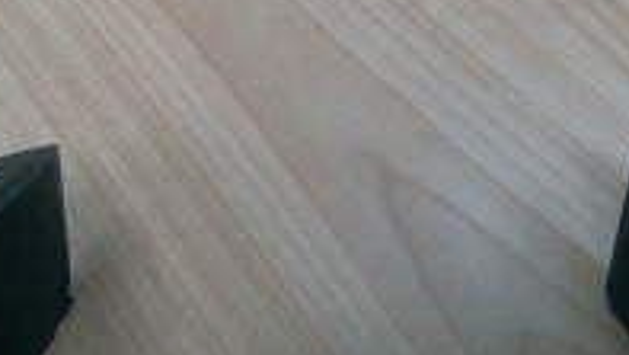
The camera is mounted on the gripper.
In three-dimensional space, how far apart are the spot at (113, 132) and the spot at (135, 27) (centimetres)? Tell me briefly.
About 2.2 centimetres apart.
Range to the spot at (135, 27) (centimetres)? Answer in a sentence.
I'd say 12.1 centimetres.
In this picture, how far from the camera is the spot at (541, 167) (centimetres)? Tell me briefly.
11.3 centimetres.
How far is it from the spot at (541, 167) over to the spot at (103, 39) (centimetres)? Answer in a sentence.
They're about 7.7 centimetres apart.
Estimate depth: the spot at (113, 132). [centimetres] Tell me briefly.
About 11.2 centimetres from the camera.
If I'm looking through this camera, how far away is the spot at (202, 177) (centimetres)? Answer in a sentence.
I'd say 10.9 centimetres.
Is the spot at (365, 247) less than 5.5 centimetres from the camera?
No
Could you tell me how far apart the spot at (365, 247) and the spot at (301, 212) really are (centimetres)? Tell me briefly.
Looks like 1.1 centimetres.
